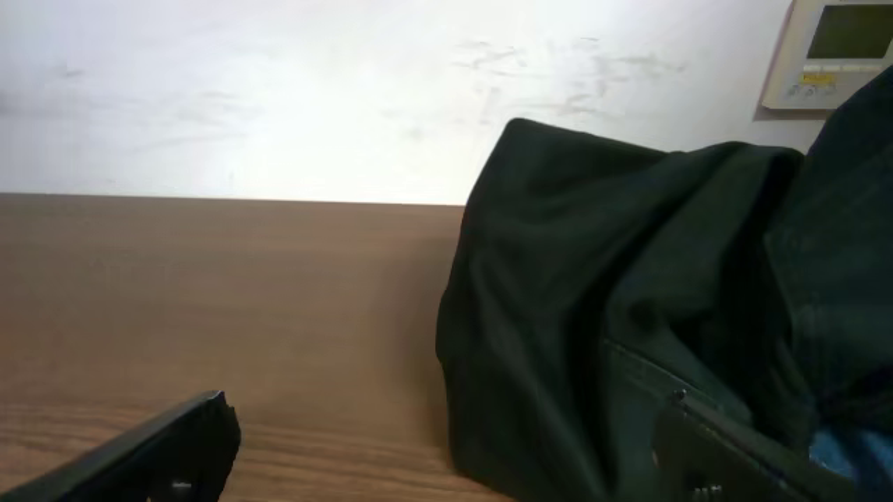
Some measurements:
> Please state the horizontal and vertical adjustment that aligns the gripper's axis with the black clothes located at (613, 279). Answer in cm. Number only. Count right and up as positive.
[9.2, -4.6]
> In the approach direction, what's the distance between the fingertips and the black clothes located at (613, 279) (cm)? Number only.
14.7
